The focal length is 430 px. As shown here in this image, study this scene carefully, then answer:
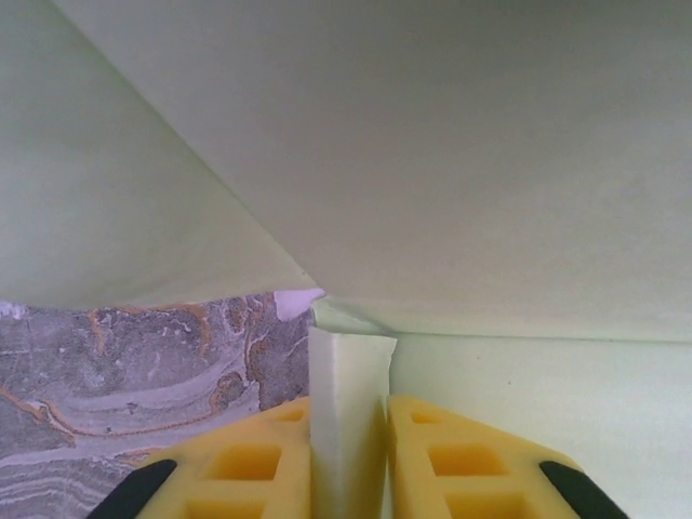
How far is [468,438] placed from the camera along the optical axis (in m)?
0.07

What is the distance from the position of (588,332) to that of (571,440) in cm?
2.5

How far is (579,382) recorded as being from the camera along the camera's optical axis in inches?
3.70

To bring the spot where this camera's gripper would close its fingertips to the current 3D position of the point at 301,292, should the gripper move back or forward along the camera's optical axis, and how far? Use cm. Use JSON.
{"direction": "forward", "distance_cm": 2.1}

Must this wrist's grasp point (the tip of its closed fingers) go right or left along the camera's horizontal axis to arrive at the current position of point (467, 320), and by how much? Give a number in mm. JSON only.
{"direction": "right", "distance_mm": 25}

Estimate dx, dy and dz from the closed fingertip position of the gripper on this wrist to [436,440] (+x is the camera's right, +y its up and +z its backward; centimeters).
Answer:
(1.3, 0.5, 2.3)

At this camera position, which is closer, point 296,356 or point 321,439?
point 321,439

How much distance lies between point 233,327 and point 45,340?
4.4cm

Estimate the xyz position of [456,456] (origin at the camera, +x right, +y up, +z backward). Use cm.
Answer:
(1.8, -3.3, -7.0)

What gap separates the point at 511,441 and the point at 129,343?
8.9 cm

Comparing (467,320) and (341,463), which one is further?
(467,320)

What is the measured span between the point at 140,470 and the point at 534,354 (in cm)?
7.9

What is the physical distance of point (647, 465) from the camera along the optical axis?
0.309 feet

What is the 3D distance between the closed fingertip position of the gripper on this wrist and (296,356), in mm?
25

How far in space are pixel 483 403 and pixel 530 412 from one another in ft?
0.04

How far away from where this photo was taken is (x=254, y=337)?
0.11m

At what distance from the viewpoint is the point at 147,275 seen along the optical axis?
0.11m

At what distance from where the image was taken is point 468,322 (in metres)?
0.09

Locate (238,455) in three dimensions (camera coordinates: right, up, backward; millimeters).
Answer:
(-19, -33, -70)

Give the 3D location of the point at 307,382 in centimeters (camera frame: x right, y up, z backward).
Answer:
(-1.1, -3.1, -10.8)

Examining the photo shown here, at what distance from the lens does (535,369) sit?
0.09 m

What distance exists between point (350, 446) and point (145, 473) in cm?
3.3

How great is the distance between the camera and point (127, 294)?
10.8 cm

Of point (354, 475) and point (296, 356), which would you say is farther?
point (296, 356)

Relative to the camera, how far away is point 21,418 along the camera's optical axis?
0.318ft
